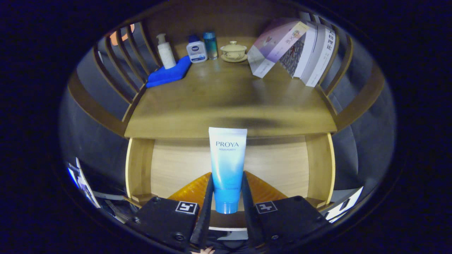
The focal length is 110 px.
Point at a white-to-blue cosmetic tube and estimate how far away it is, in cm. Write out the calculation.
Pixel: (227, 165)
Opposite edges: (211, 170), (243, 171)
Apparent size = √((243 − 211)² + (171 − 170)²) = 32 px
Actual size ≈ 3.5 cm
Depth = focal length × actual size / apparent size = 110 × 3.5 / 32 = 12.0 cm
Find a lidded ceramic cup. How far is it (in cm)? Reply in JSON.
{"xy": [233, 51], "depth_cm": 25.4}
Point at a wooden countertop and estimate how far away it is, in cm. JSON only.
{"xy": [229, 106], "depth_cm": 22.1}
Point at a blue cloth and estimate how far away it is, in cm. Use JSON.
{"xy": [169, 73], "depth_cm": 26.4}
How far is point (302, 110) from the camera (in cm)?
20.7
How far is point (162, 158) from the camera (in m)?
0.280
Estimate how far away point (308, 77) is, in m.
0.217
